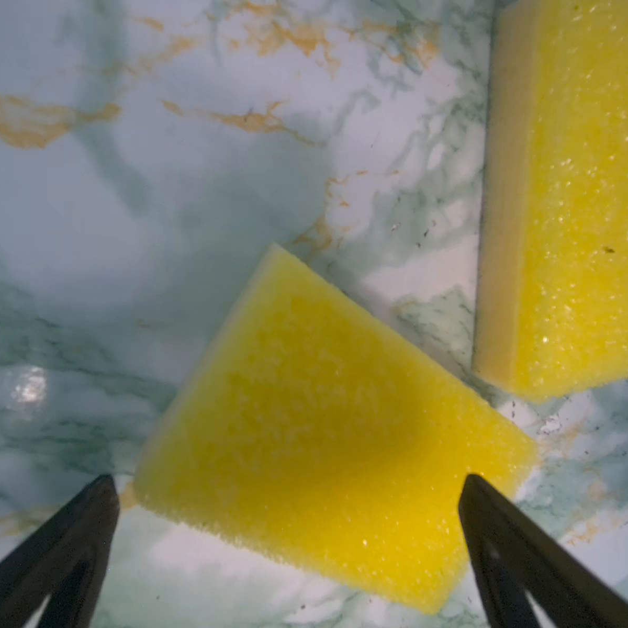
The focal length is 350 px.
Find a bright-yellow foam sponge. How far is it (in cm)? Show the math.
Position in the image: (322, 439)
Edges: (275, 558), (409, 344)
Size in pixels = √((409 − 275)² + (558 − 344)²) = 252 px
True size ≈ 6.7 cm
Distance = focal length × true size / size in pixels = 350 × 6.7 / 252 = 9.3 cm
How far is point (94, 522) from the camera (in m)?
0.086
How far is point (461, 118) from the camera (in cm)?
11.4
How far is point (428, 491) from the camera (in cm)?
11.0
